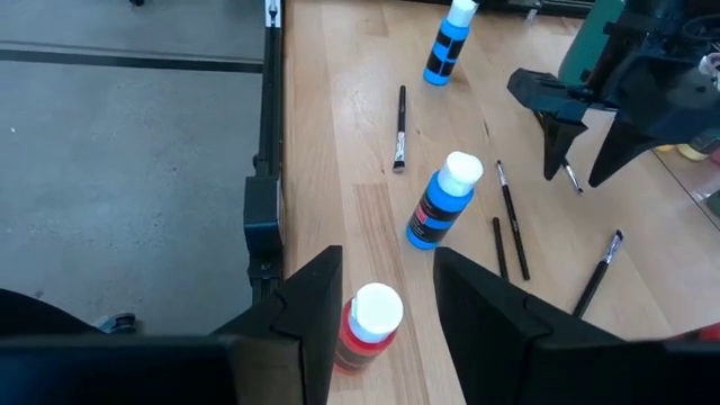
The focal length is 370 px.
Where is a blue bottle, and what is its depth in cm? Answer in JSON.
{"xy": [440, 203], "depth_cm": 27.5}
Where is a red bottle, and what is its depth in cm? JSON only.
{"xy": [369, 326], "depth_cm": 18.4}
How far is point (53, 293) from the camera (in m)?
0.996
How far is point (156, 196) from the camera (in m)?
1.211
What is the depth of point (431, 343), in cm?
28.2
